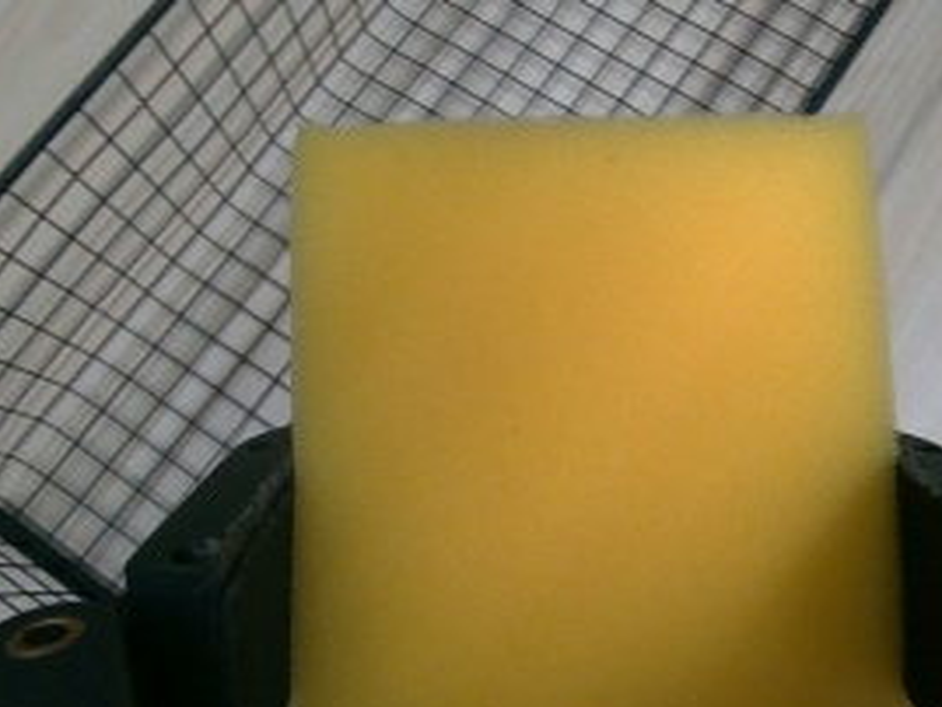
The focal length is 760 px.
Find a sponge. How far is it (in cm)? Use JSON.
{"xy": [586, 474], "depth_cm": 7.9}
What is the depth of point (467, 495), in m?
0.079
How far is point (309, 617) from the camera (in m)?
0.079
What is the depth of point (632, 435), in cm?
7.9
